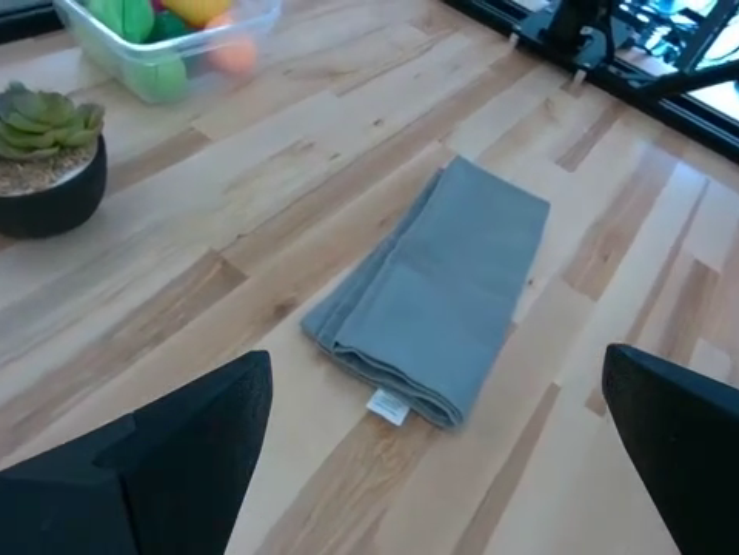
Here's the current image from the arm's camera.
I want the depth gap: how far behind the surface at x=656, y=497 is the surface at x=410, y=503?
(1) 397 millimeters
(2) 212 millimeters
(2) 212 millimeters
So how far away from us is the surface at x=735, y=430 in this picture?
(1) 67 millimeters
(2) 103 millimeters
(1) 67 millimeters
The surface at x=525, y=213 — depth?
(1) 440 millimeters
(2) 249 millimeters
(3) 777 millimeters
(1) 440 millimeters
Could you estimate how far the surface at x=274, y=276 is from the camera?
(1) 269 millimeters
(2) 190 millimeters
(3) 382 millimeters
(3) 382 millimeters
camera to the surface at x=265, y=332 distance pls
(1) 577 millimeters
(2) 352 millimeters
(2) 352 millimeters
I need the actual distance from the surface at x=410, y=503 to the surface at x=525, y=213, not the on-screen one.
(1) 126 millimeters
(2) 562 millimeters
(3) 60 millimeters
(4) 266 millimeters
(4) 266 millimeters
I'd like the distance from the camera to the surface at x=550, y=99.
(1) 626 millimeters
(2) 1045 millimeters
(1) 626 millimeters
